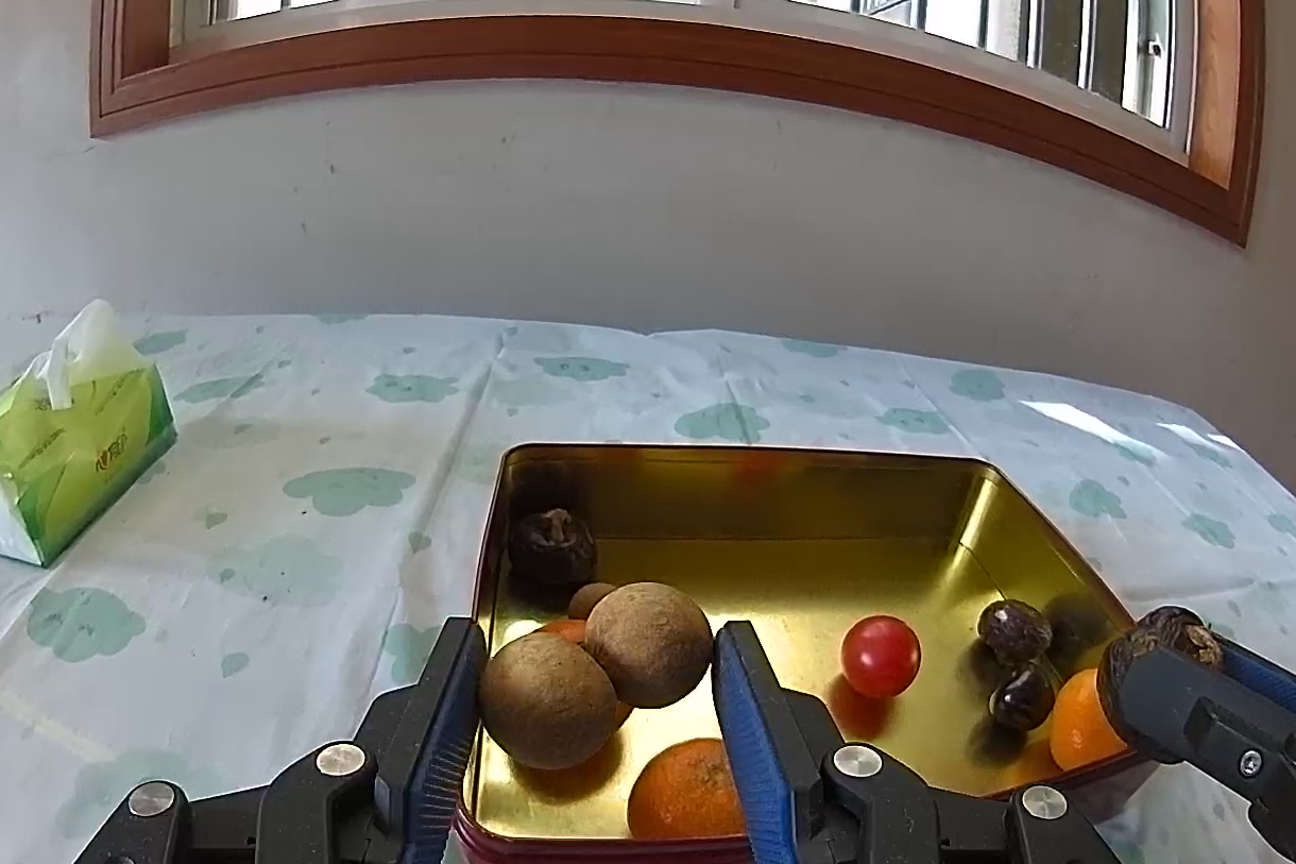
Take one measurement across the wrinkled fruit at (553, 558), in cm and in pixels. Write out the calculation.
Real size ≈ 3.4 cm
Opposite edges: (544, 511), (560, 592)
Apparent size = √((560 - 544)² + (592 - 511)²) = 83 px
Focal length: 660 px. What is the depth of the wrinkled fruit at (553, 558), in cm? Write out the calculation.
Depth = focal length × real size / apparent size = 660 × 3.4 / 83 = 27.0 cm
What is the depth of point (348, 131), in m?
0.583
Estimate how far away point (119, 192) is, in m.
0.611
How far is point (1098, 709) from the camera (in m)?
0.166
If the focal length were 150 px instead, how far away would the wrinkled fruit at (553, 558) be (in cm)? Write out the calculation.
Depth = focal length × real size / apparent size = 150 × 3.4 / 83 = 6.1 cm
